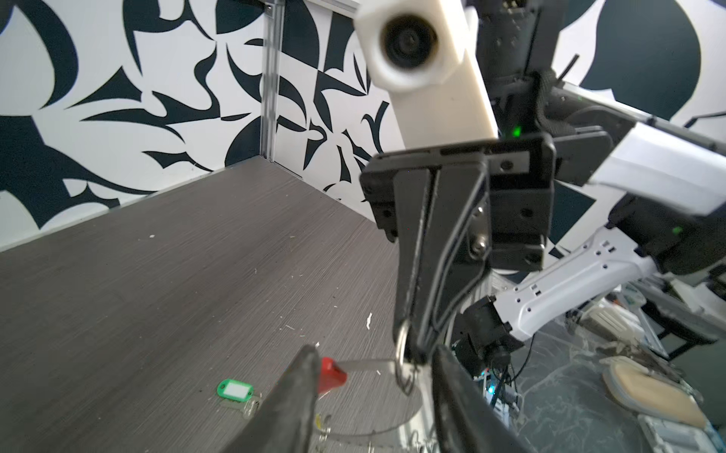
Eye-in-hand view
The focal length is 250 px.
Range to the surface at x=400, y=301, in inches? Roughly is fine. Depth: 4 in.
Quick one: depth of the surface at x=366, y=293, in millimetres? I'd say 553 mm.
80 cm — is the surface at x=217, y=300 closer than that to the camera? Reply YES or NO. YES
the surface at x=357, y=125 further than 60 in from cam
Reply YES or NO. NO
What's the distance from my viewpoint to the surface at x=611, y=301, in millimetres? I'd say 677 mm.
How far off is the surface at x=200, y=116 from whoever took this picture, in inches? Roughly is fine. It's roughly 25 in from the lens.
